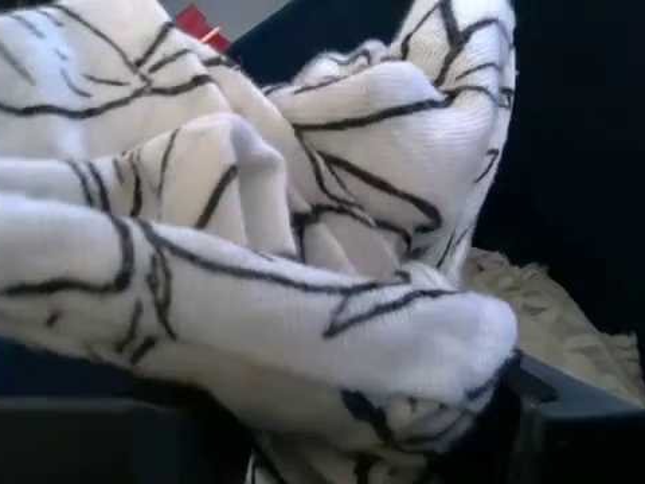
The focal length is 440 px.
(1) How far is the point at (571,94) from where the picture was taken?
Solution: Roughly 237 mm
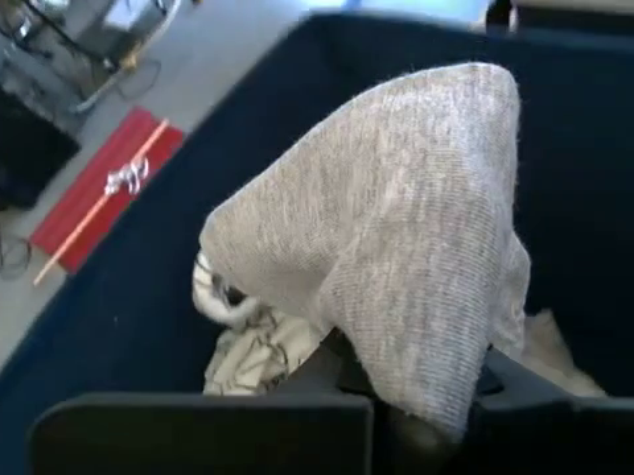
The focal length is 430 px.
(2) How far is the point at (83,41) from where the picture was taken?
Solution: Roughly 2624 mm
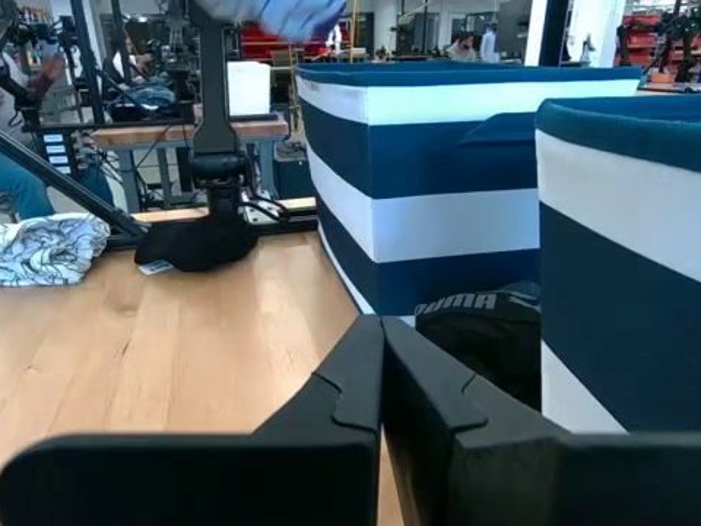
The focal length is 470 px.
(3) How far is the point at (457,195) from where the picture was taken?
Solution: Roughly 430 mm
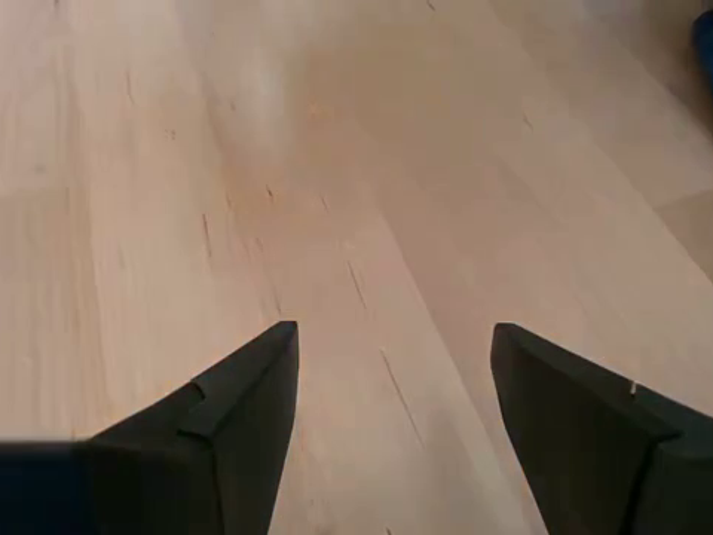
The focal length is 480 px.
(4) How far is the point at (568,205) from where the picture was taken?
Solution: Roughly 174 mm
